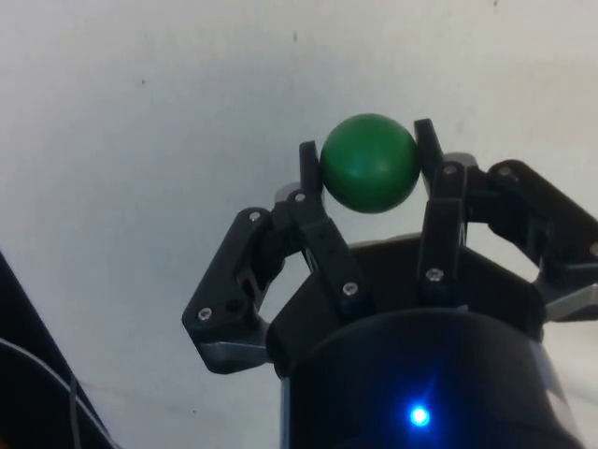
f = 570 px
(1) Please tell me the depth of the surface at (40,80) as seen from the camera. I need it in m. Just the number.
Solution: 0.41
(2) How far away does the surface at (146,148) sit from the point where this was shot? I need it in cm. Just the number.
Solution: 44
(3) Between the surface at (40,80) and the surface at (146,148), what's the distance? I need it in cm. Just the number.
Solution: 8
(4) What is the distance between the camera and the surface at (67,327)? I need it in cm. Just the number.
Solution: 58
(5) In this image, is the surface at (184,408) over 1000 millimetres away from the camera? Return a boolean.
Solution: false
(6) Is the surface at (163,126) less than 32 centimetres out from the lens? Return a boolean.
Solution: false
